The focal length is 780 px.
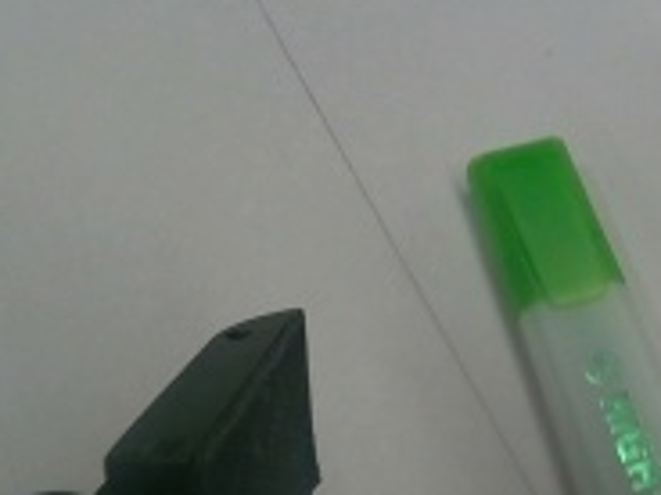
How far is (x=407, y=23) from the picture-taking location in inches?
8.43

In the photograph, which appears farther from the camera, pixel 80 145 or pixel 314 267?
pixel 80 145

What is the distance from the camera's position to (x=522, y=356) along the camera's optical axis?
6.45 inches

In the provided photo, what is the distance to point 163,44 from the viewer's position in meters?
0.223

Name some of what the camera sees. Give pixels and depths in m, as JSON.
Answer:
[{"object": "green highlighter", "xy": [616, 428], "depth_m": 0.139}]

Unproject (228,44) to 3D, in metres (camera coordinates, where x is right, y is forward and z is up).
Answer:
(-0.025, 0.220, 0.053)

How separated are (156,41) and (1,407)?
0.102 m

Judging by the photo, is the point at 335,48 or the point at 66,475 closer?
the point at 66,475

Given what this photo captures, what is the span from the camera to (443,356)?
0.167 m

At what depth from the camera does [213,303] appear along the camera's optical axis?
0.183 m

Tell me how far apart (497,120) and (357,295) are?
0.058 m

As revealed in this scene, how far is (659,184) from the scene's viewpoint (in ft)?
0.584

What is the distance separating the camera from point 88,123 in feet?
0.699

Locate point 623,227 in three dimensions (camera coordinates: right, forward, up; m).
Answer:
(0.068, 0.174, 0.005)

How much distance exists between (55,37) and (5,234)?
60mm

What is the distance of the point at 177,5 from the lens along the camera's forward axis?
0.753 feet

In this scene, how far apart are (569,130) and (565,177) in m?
0.028

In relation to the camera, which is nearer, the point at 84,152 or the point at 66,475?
the point at 66,475
